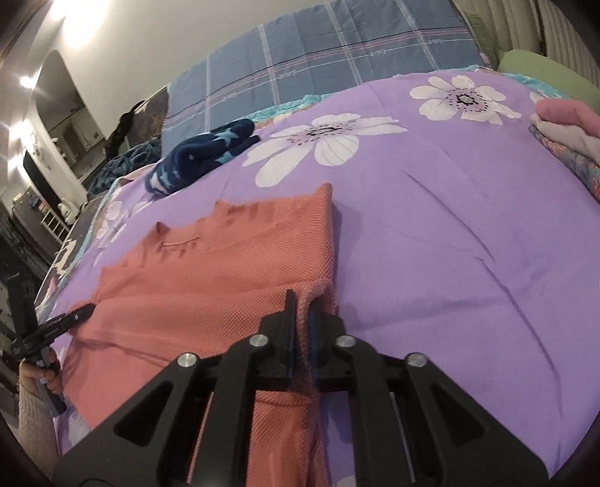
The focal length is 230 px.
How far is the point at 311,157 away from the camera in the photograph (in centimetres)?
24.9

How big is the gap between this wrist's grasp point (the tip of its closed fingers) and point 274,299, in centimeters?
1.6

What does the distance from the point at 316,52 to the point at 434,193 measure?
0.870m

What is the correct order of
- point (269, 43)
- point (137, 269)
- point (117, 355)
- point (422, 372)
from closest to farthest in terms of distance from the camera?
1. point (422, 372)
2. point (117, 355)
3. point (137, 269)
4. point (269, 43)

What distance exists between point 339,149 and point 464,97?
364mm

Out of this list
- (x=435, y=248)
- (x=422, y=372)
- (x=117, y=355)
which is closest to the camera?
(x=422, y=372)

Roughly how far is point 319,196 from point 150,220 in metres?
0.345

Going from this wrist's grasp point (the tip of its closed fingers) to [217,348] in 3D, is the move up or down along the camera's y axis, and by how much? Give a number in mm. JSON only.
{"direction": "down", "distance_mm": 32}

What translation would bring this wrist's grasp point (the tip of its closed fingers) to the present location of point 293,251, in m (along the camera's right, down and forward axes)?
(-0.006, -0.027, 0.027)

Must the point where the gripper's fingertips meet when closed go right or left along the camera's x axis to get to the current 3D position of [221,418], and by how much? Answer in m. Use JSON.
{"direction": "left", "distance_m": 0.022}

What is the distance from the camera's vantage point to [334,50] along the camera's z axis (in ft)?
2.177

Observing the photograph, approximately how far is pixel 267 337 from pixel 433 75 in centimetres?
65.2

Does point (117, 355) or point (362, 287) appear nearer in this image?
point (362, 287)

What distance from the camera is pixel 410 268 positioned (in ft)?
0.397

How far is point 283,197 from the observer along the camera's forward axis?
20.6cm

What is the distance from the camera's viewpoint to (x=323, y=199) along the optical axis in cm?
17.0

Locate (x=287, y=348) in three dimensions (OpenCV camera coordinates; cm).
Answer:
(-0.5, 4.0, 7.7)

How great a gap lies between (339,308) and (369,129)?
250mm

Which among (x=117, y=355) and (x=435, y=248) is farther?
(x=117, y=355)

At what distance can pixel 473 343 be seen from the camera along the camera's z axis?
78 millimetres

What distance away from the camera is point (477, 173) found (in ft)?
0.466

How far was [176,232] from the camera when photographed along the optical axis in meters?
0.276

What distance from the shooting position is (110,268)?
11.43 inches

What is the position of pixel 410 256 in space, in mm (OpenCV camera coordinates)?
(65, 11, 126)

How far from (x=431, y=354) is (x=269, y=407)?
8.2 centimetres

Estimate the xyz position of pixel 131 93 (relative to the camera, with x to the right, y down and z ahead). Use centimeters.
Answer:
(-114.8, -98.8, 101.9)

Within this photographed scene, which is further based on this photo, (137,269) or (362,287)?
(137,269)
